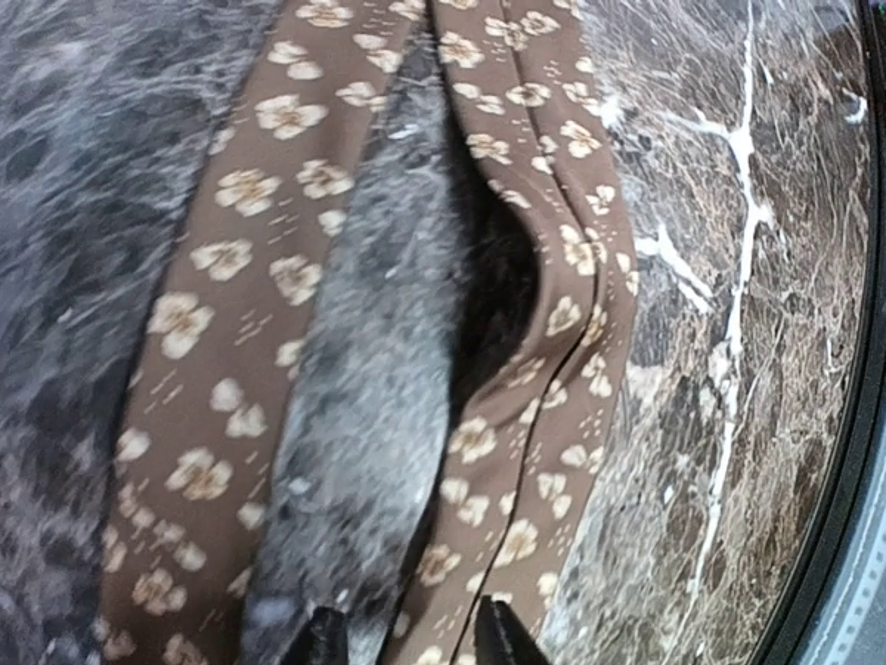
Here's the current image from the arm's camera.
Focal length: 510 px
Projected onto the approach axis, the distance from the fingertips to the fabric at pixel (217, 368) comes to 29 millimetres.
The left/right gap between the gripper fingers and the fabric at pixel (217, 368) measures 41 millimetres to the left.
